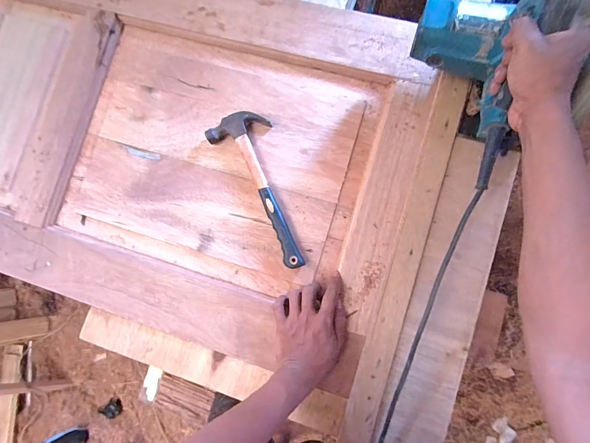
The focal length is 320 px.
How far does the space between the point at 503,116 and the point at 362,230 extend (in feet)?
0.792

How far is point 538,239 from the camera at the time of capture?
29.6cm

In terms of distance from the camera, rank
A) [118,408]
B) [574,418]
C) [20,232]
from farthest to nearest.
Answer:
[118,408], [20,232], [574,418]

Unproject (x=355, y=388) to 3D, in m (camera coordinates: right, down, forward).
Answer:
(0.093, 0.256, 0.488)

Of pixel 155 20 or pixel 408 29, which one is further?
pixel 155 20

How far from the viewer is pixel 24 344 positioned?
1.586m

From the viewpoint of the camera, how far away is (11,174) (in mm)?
625

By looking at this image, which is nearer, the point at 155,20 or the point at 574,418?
the point at 574,418

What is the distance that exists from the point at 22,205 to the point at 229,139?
0.433m

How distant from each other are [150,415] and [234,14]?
1.622m

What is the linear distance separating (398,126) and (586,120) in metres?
0.571

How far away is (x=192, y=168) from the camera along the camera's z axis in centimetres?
57.4

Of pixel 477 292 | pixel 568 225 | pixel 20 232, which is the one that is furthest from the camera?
pixel 20 232

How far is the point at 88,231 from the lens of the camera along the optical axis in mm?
593

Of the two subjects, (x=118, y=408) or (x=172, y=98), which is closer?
(x=172, y=98)

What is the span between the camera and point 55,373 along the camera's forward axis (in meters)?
1.610

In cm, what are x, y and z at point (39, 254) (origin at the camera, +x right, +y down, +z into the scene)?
(-47.7, 6.1, 59.5)

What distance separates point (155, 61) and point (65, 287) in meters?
0.455

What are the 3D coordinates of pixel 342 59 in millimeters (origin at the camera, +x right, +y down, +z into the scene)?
(83, -280, 551)

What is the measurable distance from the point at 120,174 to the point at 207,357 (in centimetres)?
36.6

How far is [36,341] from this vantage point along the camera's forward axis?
1.603 m

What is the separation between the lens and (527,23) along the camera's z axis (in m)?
0.339

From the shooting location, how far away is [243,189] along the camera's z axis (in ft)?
1.831
